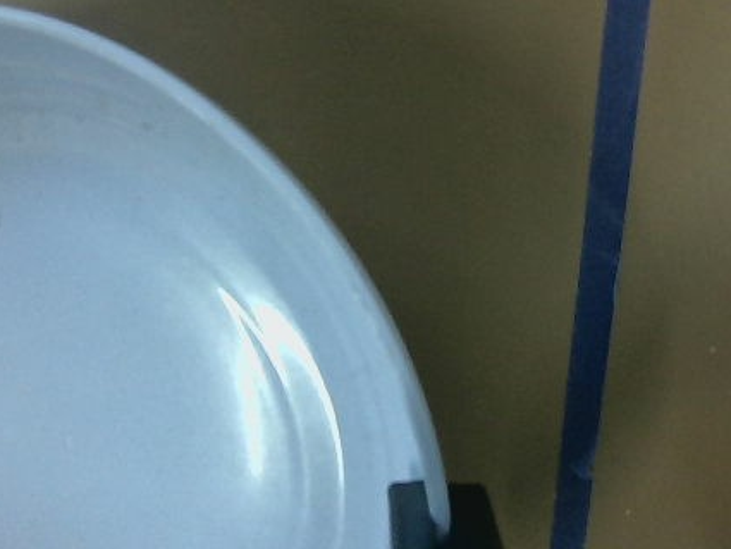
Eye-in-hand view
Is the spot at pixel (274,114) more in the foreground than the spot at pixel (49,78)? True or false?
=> False.
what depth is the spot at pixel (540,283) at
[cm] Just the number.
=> 20.8
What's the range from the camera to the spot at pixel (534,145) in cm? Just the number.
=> 19.6
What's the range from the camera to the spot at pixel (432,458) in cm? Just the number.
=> 15.9
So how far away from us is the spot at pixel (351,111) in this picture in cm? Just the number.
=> 19.9
